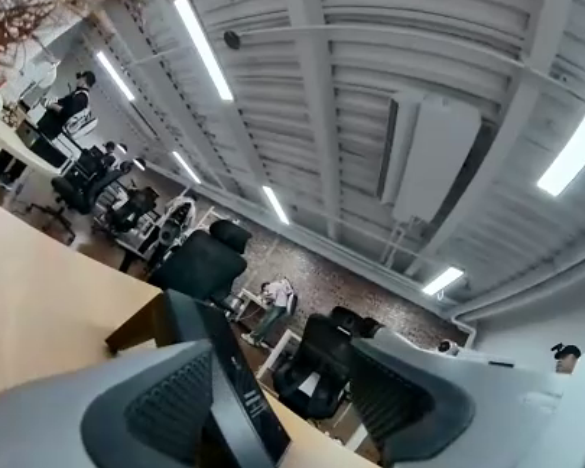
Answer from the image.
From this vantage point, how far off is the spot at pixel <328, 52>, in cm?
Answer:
Around 169.4 centimeters.
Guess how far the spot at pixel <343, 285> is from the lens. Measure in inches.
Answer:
Around 174.1 inches.
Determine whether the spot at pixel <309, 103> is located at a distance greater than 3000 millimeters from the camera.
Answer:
no
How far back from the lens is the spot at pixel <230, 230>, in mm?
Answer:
Approximately 1396 millimeters.
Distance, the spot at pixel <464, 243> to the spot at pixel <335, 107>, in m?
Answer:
Estimated: 2.467 meters.
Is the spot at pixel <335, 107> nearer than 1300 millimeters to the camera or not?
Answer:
no
